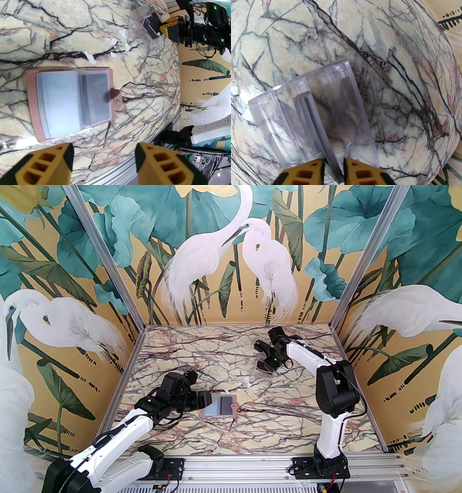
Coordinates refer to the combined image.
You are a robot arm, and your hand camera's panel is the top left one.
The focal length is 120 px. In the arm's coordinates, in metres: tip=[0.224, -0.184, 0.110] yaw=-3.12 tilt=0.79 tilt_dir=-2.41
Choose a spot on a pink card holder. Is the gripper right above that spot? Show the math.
Pink card holder: at (31, 94)
Going straight down, the gripper lands at: (60, 120)
Error right in the image ≈ -0.040 m
Error up in the image ≈ 0.039 m
Image right, in the arm's axes = (cos(yaw), sin(yaw)) = (cos(-3.12), sin(-3.12)) = (-1.000, -0.022)
Image up, in the arm's axes = (-sin(yaw), cos(yaw)) = (0.022, -1.000)
Move = error right * image right + error up * image up = -0.040 * (-1.000, -0.022) + 0.039 * (0.022, -1.000) = (0.041, -0.038) m
New position = tip + move = (0.224, -0.184) + (0.041, -0.038) = (0.265, -0.222) m
Distance to move = sqrt(0.041^2 + (-0.038)^2) = 0.056 m
Lined up (within 0.02 m)? 0.056 >= 0.02, so no
